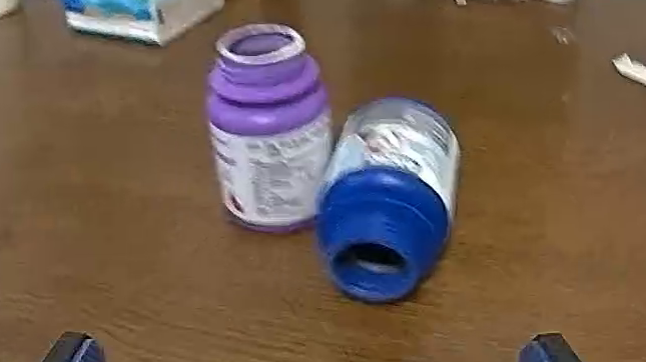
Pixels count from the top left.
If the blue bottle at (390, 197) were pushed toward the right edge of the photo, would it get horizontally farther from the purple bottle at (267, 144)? Yes.
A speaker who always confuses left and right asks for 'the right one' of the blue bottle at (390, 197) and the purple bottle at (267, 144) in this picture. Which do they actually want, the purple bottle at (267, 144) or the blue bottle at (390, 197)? The purple bottle.
